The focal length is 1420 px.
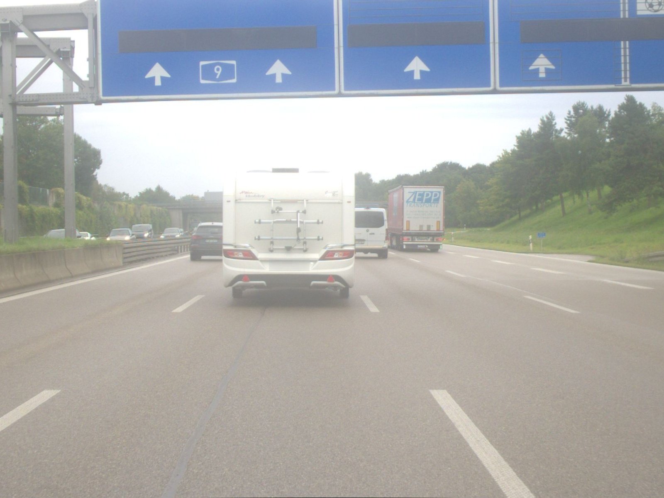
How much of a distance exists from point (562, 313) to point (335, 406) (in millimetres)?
12992

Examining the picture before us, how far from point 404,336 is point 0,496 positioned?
38.3 ft

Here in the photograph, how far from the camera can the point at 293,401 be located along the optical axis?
12.4 meters

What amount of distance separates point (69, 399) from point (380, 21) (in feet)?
97.4

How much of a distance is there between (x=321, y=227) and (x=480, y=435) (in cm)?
1484

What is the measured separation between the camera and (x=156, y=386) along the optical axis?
1339 cm

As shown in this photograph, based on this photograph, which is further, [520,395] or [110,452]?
[520,395]

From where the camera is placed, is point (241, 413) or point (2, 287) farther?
point (2, 287)

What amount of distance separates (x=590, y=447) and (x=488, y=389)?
338 centimetres

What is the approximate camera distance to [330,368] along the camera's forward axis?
1506cm

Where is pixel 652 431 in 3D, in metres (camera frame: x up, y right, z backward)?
(-1.34, 2.36, -10.51)

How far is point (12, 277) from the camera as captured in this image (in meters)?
31.1

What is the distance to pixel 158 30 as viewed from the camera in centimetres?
4110

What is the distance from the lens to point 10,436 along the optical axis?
10.3 m

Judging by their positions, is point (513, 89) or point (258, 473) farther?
point (513, 89)

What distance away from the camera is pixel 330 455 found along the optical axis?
30.8 ft

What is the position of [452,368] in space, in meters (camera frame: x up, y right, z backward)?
(-1.26, 1.27, -15.07)

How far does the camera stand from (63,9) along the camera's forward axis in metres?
41.5

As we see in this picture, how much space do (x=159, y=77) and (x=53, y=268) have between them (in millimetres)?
7799

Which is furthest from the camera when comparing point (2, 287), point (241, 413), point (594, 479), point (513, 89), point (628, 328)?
point (513, 89)

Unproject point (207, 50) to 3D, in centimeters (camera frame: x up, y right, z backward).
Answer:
(568, -360, -4106)

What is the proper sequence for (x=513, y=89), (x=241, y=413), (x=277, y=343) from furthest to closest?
(x=513, y=89)
(x=277, y=343)
(x=241, y=413)

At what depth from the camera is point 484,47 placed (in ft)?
134
